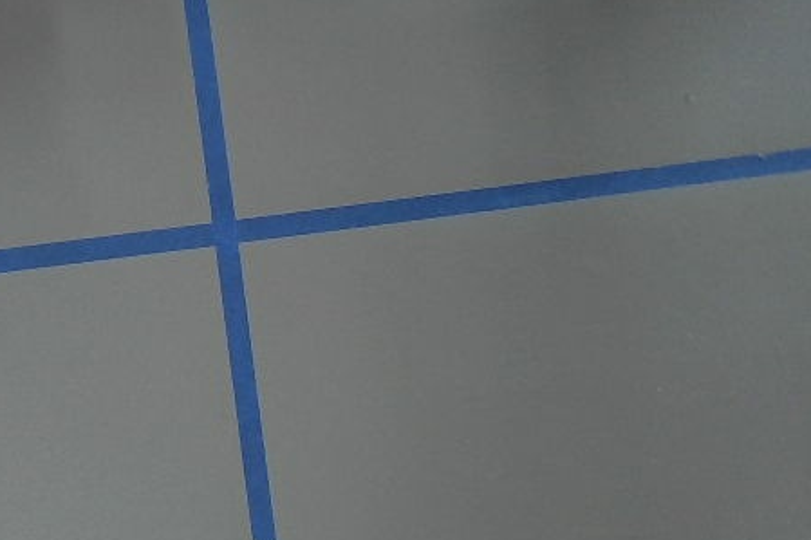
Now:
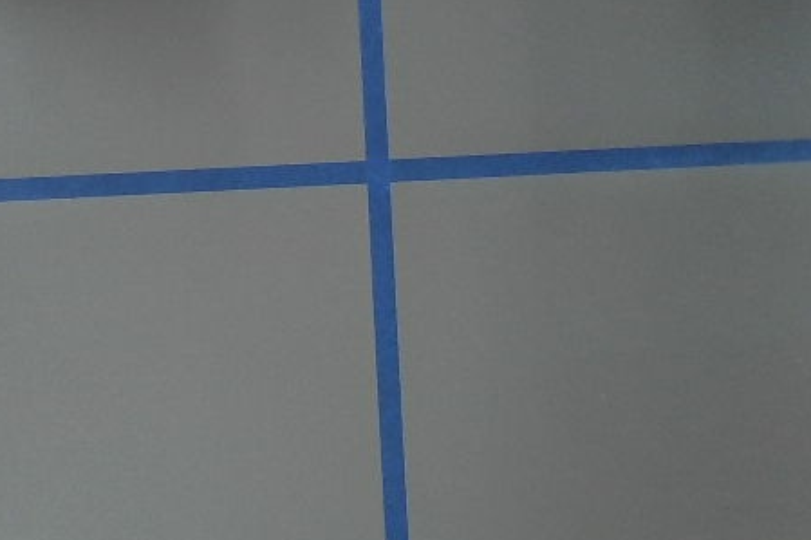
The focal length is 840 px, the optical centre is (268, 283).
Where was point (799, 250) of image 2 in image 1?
[652, 280]
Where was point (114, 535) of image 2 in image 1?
out of view
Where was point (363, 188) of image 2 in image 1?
[211, 251]
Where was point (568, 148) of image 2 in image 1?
[414, 195]
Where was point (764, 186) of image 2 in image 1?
[614, 219]
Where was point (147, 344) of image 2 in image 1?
[2, 428]
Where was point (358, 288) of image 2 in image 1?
[214, 353]
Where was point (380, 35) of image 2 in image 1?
[216, 93]
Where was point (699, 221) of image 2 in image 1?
[551, 258]
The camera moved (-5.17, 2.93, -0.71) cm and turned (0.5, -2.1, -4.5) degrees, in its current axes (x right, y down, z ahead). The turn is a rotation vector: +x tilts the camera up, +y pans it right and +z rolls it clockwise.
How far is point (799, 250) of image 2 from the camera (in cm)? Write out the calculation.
Match in image 1: (652, 280)
Lens distortion: small
Corrected for the turn = (652, 280) rotated by (-0.5, 2.1, 4.5) degrees = (689, 319)
Shift in x = 689 - 799 = -110 px
Pixels from centre = 689 - 268 = 421 px
Depth = (focal length × move right - pixels from centre × move ahead) / shift = (840 × (-5.17) - 421 × (-0.71)) / (-110) = (-4342.8 - (-298.91)) / (-110) = -4043.89 / (-110) = 36.8 cm
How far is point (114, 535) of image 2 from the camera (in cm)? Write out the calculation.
Match in image 1: out of view, so can't triangulate
Depth ≈ 36.6 cm
